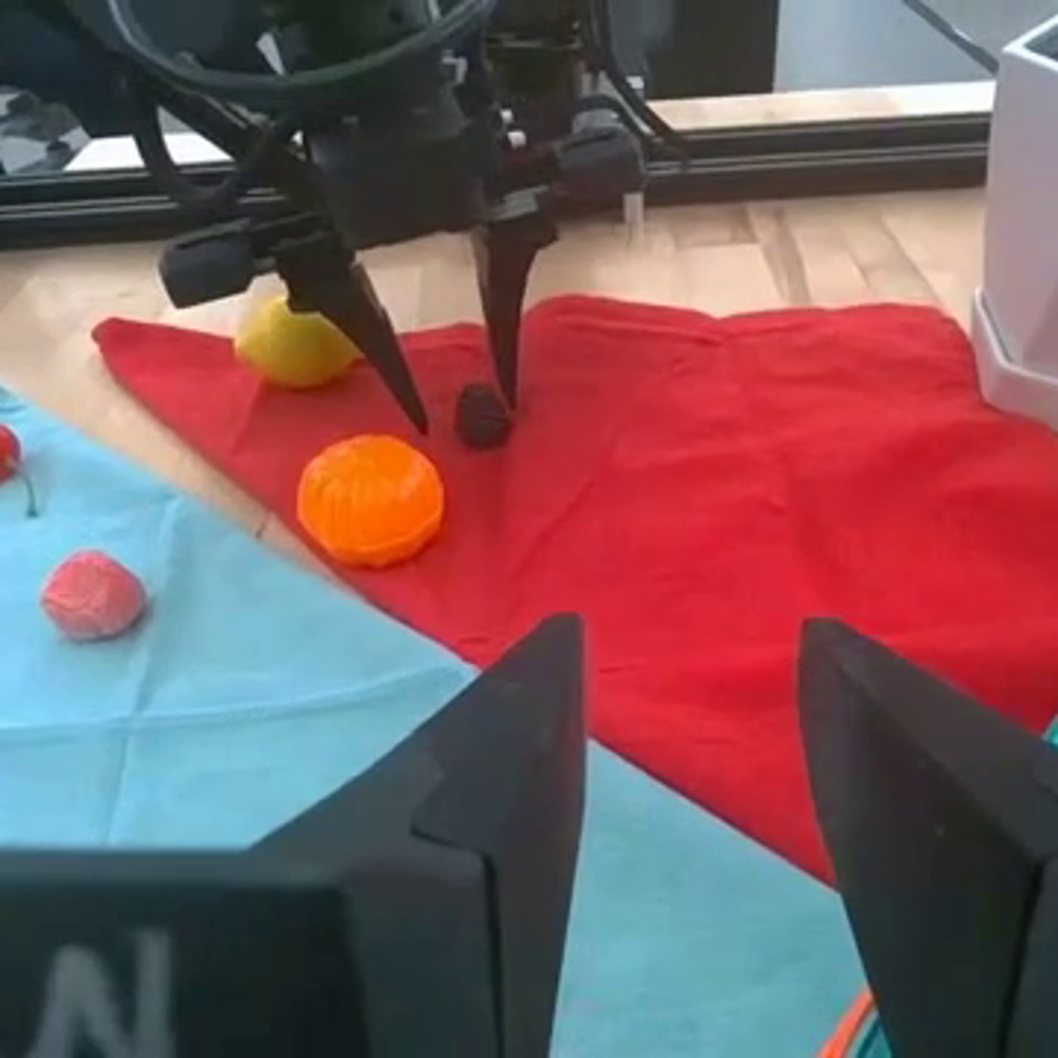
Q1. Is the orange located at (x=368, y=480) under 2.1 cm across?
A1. No

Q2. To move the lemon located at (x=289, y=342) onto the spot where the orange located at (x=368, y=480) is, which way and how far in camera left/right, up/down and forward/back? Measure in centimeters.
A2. Right by 5.4 cm, then down by 6.5 cm, then back by 7.8 cm

